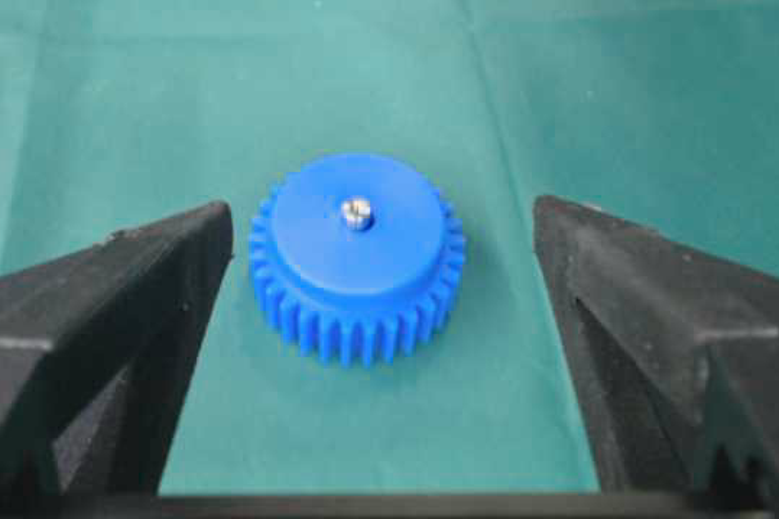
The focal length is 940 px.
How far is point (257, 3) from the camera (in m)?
0.546
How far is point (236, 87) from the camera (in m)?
0.504
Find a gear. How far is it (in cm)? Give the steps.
Pixel: (356, 243)
Endpoints: (249, 259), (464, 259)
Size in the image = 464 - 249 = 215 px
Physical size: about 9.0 cm
Distance = focal length * physical size / size in the image = 940 * 9.0 / 215 = 39.3 cm
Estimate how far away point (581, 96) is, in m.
0.509
